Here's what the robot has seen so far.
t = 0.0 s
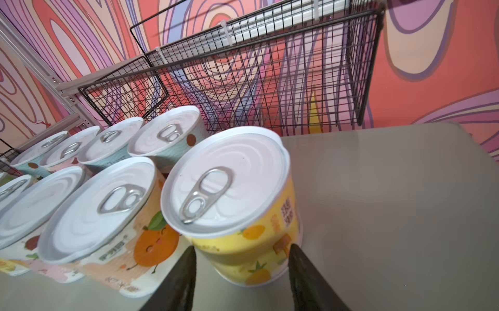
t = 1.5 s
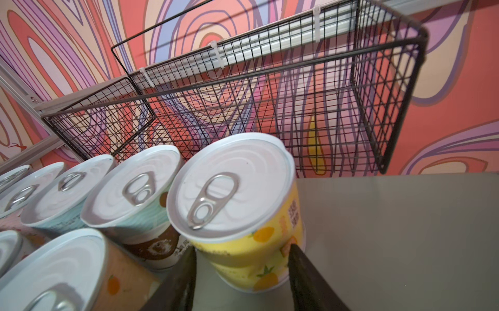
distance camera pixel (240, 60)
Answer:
Approx. 25.2 cm.
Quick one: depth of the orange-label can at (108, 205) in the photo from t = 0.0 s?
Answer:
Approx. 11.2 cm.
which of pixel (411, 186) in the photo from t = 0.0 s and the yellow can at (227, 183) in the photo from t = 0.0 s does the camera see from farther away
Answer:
Pixel (411, 186) in the photo from t = 0.0 s.
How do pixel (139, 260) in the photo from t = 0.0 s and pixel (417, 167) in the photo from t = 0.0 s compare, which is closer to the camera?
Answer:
Pixel (139, 260) in the photo from t = 0.0 s.
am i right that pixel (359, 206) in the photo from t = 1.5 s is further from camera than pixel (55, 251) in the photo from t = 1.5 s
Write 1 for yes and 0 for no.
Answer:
1
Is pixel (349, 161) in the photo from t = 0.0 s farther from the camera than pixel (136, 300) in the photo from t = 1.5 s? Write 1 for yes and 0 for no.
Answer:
1
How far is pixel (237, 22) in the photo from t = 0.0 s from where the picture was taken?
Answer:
Approx. 27.0 cm.
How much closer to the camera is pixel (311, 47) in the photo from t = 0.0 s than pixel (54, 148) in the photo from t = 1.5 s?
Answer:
24.5 cm.
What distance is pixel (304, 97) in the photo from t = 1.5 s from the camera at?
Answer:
Approx. 30.2 cm.
